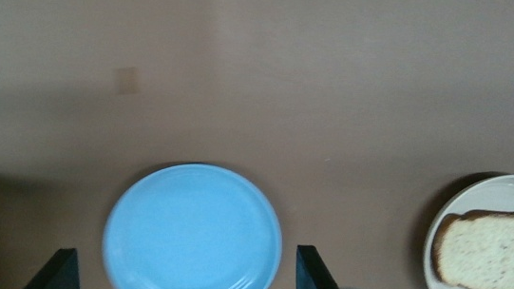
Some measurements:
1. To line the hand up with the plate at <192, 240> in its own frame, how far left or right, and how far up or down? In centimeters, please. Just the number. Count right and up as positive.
(-1.4, -10.8)
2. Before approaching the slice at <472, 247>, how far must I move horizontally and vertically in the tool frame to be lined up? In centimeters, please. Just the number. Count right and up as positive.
(32.3, -12.0)
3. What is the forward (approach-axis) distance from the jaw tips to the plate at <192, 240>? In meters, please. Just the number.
0.260
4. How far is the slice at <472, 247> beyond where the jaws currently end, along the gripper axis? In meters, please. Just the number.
0.267
